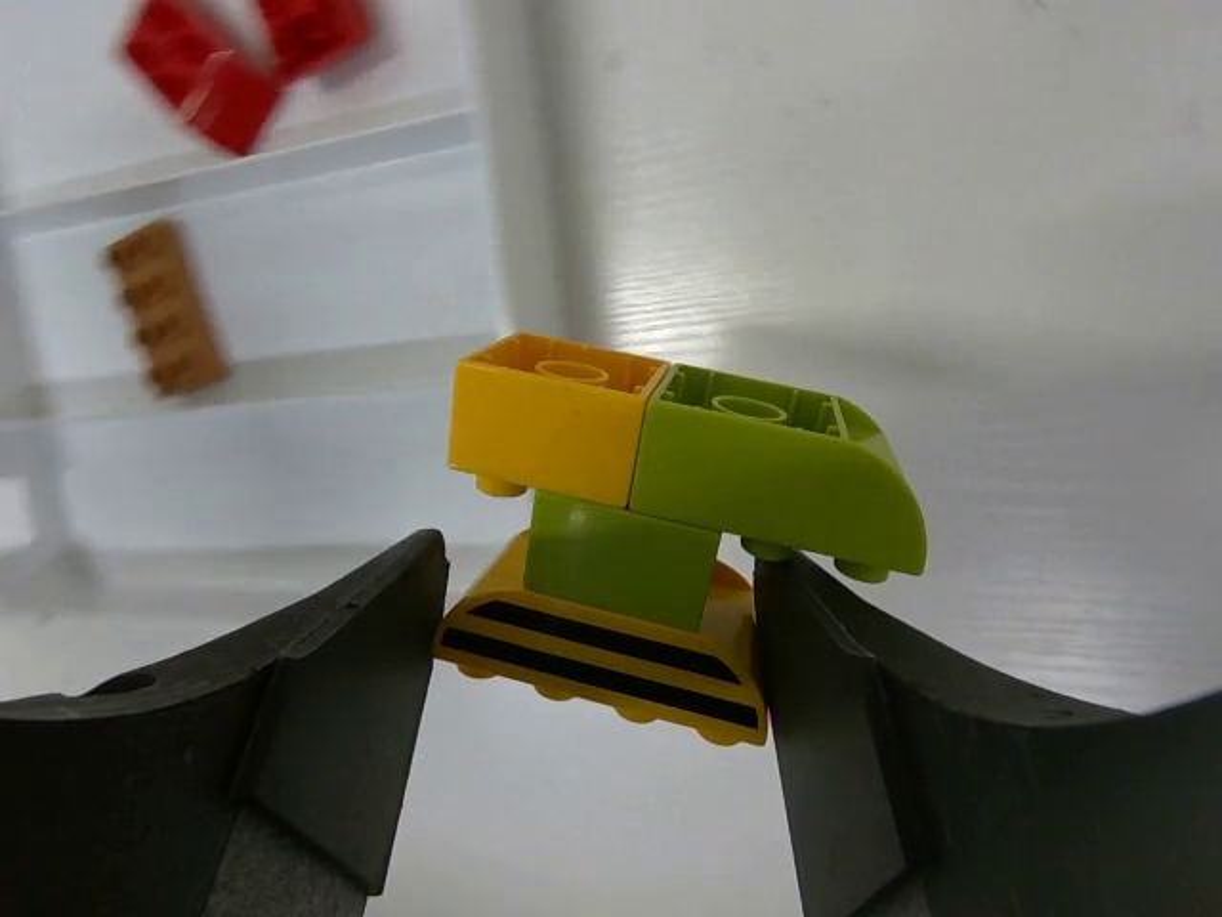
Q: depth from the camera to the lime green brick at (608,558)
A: roughly 0.126 m
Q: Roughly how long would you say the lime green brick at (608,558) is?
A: roughly 0.031 m
